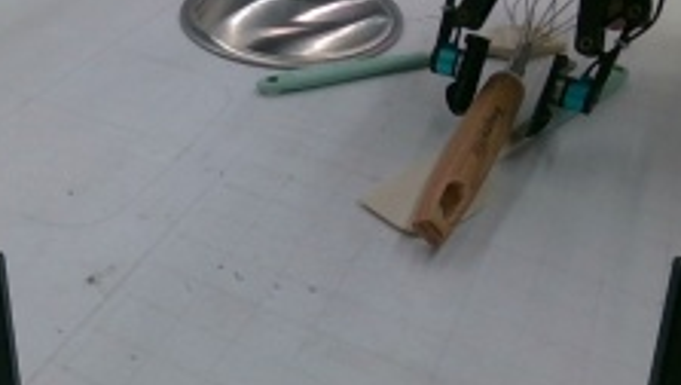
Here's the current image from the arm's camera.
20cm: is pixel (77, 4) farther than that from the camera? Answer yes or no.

Yes.

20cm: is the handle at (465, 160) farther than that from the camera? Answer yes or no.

Yes.

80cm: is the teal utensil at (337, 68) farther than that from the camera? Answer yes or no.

No.

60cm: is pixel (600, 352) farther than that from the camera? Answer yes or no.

No.

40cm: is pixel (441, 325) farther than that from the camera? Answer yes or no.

No.

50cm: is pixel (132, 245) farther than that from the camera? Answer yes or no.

No.

